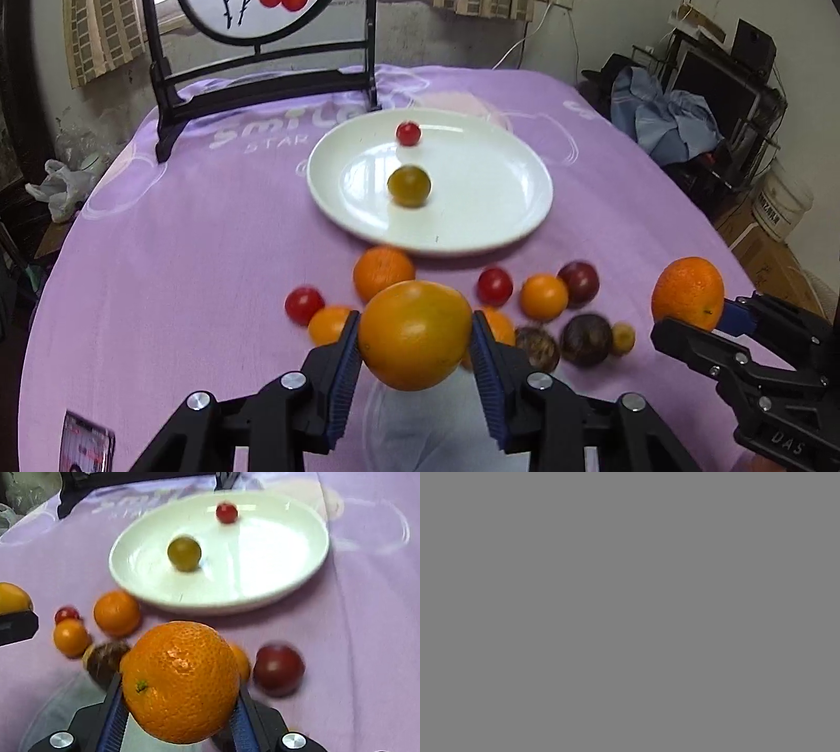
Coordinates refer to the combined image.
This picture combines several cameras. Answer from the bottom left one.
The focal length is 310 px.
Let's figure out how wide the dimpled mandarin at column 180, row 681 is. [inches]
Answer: approximately 1.7 inches
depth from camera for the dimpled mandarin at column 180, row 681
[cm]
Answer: approximately 9.5 centimetres
